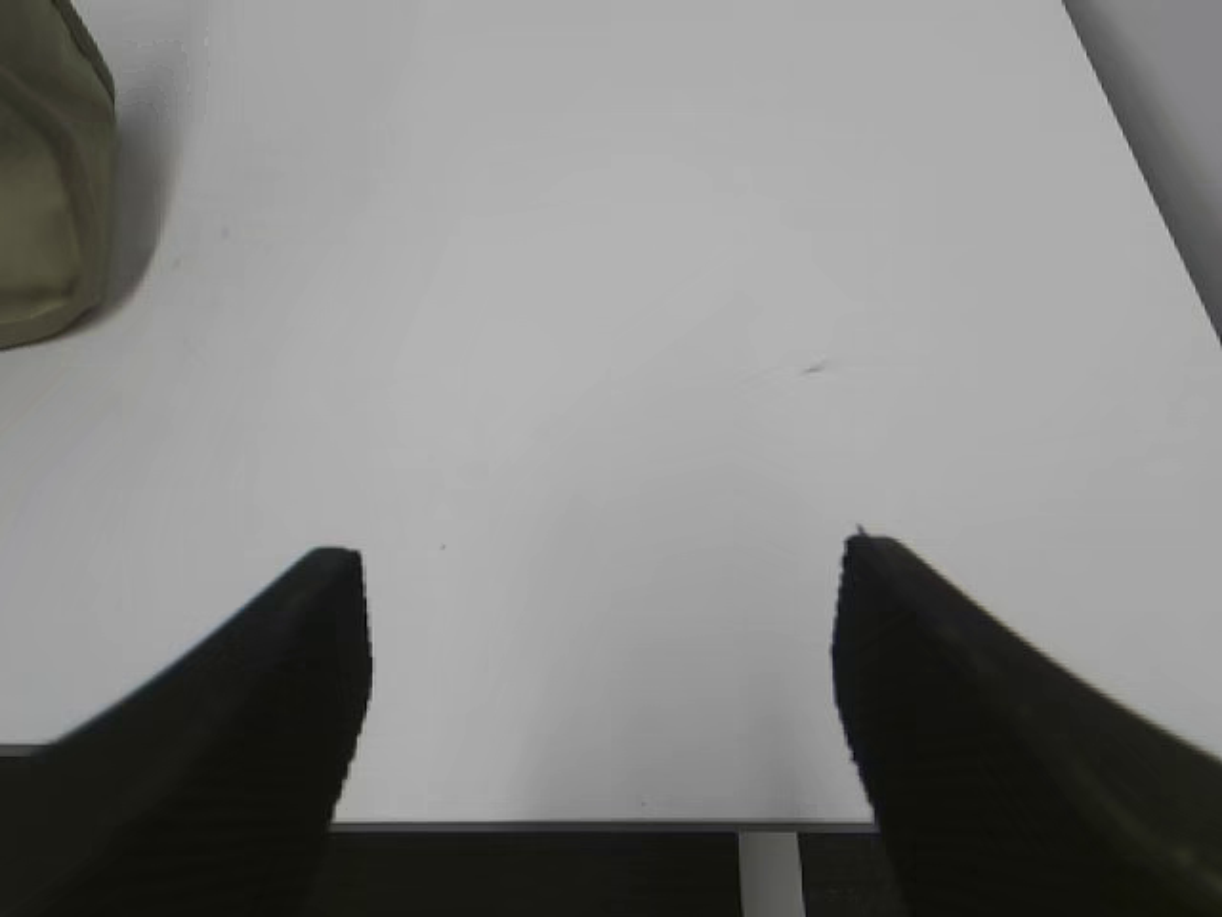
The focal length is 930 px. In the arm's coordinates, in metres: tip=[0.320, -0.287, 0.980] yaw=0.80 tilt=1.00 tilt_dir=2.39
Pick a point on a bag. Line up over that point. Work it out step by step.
Bag: pixel (41, 190)
Where the gripper would land: (611, 844)
Error right in the picture ≈ -0.173 m
Error up in the picture ≈ 0.178 m
Picture right, in the arm's axes = (cos(yaw), sin(yaw)) = (cos(0.80), sin(0.80)) = (0.697, 0.717)
Picture up, in the arm's axes = (-sin(yaw), cos(yaw)) = (-0.717, 0.697)
Move = error right * picture right + error up * picture up = -0.173 * (0.697, 0.717) + 0.178 * (-0.717, 0.697) = (-0.248, 0.000) m
Target = tip + move = (0.320, -0.287) + (-0.248, 0.000) = (0.072, -0.287) m
Distance to move = sqrt((-0.248)^2 + 0.000^2) = 0.248 m
Lined up before moving (within 0.02 m)? 0.248 >= 0.02, so no
